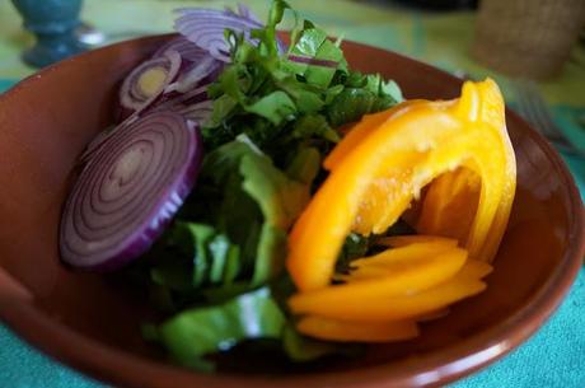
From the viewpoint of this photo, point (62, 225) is 376mm away.
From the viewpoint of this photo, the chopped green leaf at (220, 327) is 309mm away.
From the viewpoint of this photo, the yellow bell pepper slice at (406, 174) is 341mm away.
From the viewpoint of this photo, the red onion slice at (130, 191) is 352mm away.
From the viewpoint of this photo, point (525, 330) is 313mm away.
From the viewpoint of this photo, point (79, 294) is 348mm away.
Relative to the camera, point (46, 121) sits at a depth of 411mm.
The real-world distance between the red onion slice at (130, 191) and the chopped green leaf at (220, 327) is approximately 70mm.
